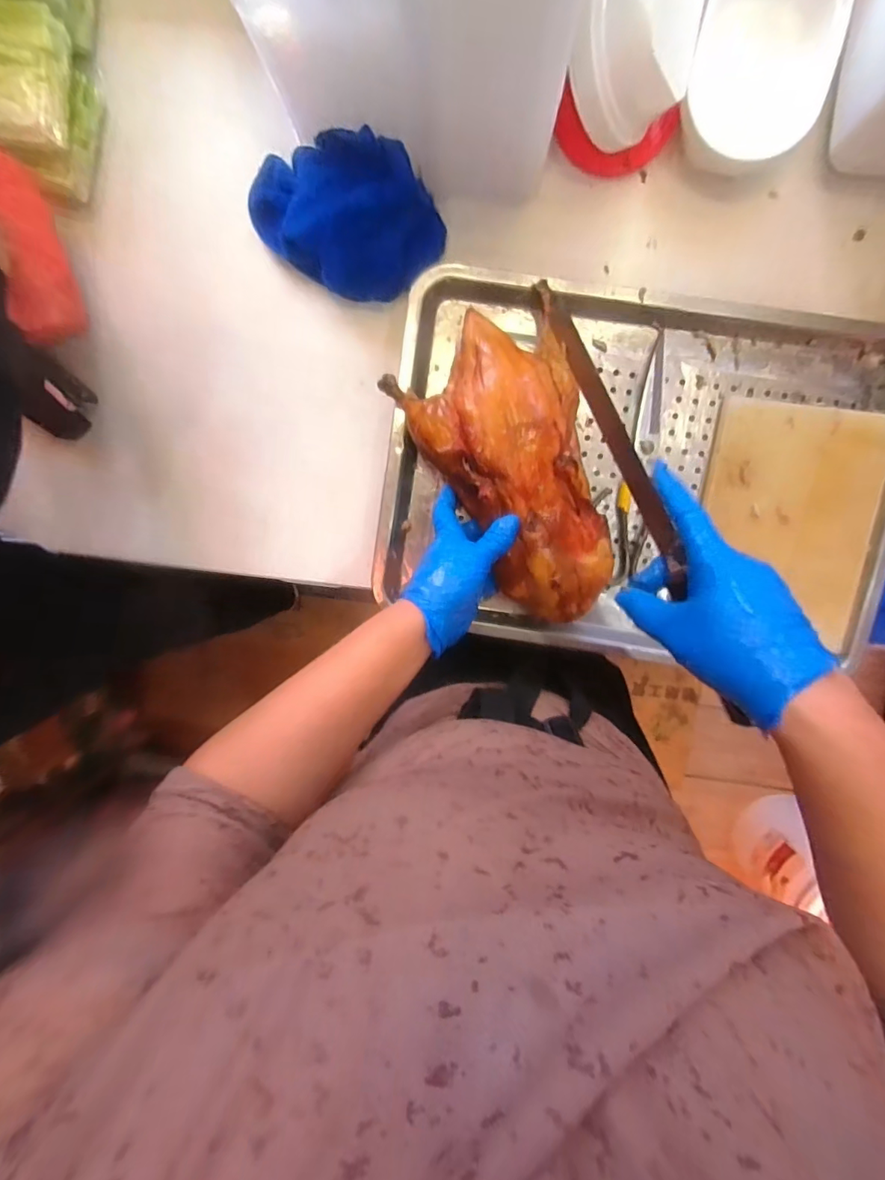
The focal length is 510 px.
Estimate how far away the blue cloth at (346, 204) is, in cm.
46.5
